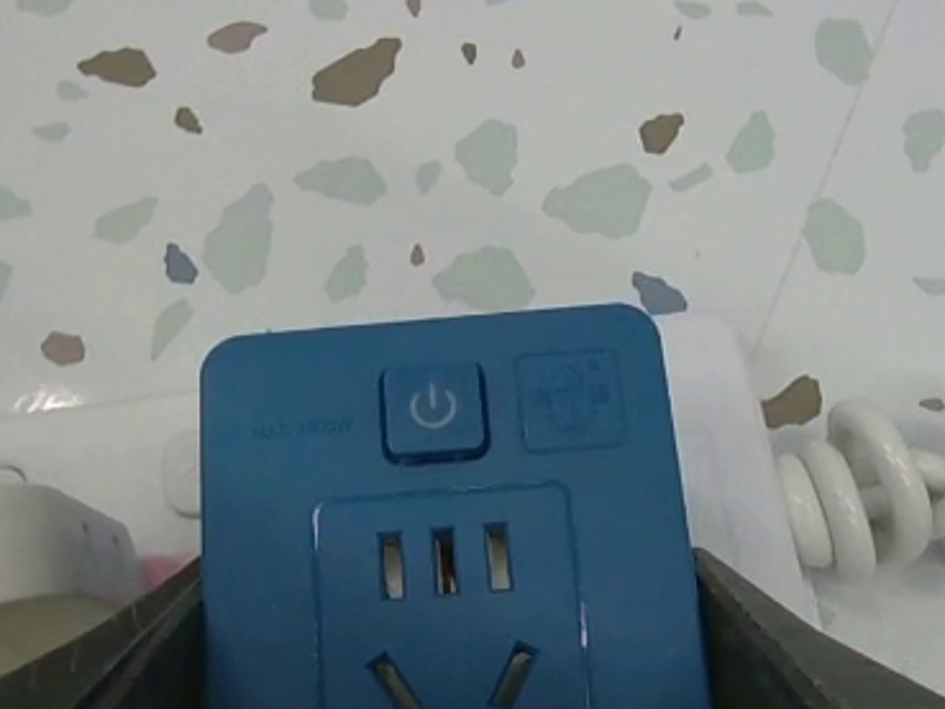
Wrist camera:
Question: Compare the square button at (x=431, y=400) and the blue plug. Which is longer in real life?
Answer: the blue plug

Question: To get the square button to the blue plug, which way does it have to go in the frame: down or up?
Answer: down

